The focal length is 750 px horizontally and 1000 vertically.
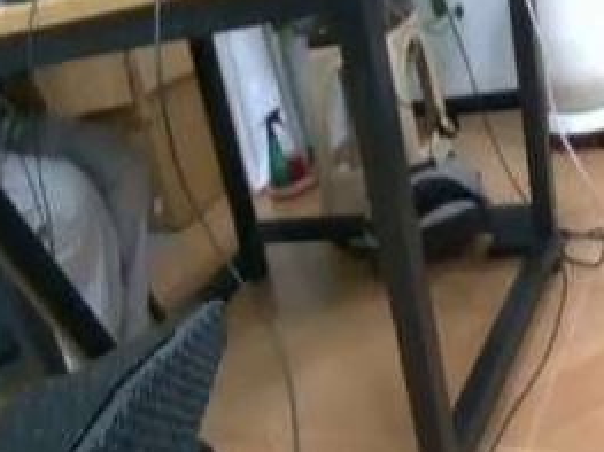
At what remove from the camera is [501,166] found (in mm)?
2430

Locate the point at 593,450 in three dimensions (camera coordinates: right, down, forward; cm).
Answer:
(52.0, 30.1, 124.5)

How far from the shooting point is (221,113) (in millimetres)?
2228

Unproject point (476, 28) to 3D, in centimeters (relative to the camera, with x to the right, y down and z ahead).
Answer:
(66.7, -56.4, 281.8)

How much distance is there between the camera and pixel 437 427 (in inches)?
46.43

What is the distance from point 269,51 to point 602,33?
1.164m

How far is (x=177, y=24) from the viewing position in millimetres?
1203

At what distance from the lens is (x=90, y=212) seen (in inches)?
65.58

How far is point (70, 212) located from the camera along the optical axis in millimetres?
1640

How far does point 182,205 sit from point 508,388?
1576 millimetres

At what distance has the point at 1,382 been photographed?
86.46 inches

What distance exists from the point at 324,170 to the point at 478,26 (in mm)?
851

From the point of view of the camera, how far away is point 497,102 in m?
2.851

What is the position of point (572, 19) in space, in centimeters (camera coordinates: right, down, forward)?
(81.9, -47.4, 218.8)

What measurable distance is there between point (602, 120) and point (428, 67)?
0.565m

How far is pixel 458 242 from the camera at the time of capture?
6.039ft
